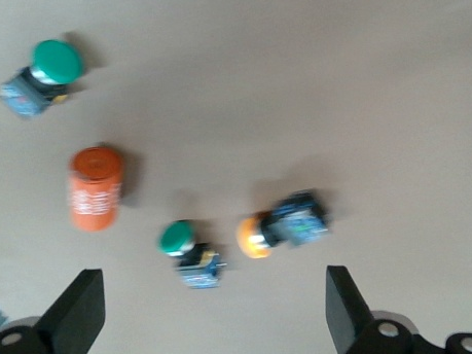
[request] what is distance of the yellow button to the camera
Tell me briefly.
[reply] Roughly 34.6 centimetres from the viewpoint.
[request] Hey, is the orange cylinder within 30 centimetres of your fingertips right now? True or false?
[reply] True
[request] How should I move, left or right, to get my gripper in line with the yellow button? Tell me briefly.
[reply] Right, as far as I can tell.
